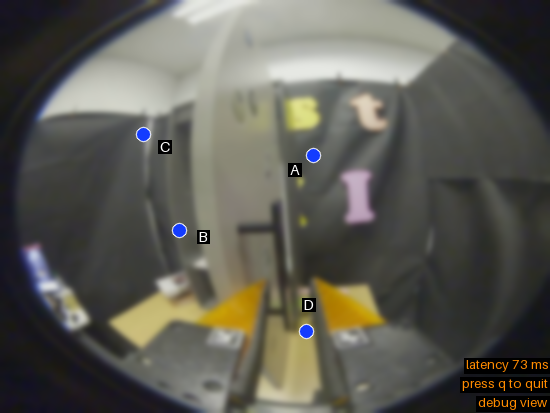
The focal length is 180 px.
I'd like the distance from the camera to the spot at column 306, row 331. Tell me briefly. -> Roughly 53.2 centimetres from the viewpoint.
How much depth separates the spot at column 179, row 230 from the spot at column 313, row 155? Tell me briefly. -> Roughly 39.7 centimetres.
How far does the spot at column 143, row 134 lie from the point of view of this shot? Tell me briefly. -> The spot at column 143, row 134 sits about 106.3 centimetres away.
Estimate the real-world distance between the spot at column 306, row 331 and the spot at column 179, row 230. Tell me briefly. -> About 62.4 centimetres, straight-line.
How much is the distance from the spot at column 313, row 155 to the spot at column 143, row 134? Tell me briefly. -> It comes to 130.9 centimetres.
